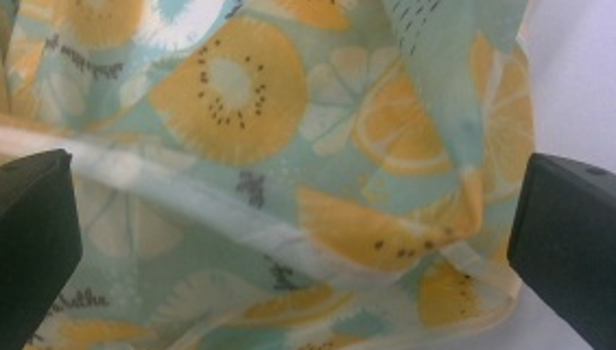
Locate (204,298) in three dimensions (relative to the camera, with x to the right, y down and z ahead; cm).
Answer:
(-2.6, 3.1, 11.6)

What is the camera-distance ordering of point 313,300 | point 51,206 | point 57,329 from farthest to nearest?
point 313,300, point 57,329, point 51,206

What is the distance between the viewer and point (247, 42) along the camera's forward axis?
140 millimetres

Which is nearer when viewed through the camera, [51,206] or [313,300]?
[51,206]

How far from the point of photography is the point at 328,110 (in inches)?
5.63

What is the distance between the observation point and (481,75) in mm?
95

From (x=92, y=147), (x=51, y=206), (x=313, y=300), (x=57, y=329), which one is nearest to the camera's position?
(x=51, y=206)

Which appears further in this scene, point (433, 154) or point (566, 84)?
point (566, 84)

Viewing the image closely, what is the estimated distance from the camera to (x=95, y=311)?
0.12m

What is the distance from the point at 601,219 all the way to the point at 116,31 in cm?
16.8

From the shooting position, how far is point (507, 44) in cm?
11.1

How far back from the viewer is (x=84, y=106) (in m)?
0.16

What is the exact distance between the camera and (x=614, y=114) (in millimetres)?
146

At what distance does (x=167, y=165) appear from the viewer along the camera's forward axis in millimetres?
96

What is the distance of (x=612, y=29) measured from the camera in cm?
15.1

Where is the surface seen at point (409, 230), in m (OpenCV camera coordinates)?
(0.017, 0.010, 0.085)

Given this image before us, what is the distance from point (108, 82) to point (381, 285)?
0.430 feet

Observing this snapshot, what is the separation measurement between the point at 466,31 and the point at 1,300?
0.310ft

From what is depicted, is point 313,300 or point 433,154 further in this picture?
point 313,300

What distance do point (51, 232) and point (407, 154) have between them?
0.265 ft

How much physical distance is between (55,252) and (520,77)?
0.13 m

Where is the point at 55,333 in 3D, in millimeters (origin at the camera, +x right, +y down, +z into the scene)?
(-70, 44, 124)

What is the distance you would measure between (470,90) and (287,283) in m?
0.06
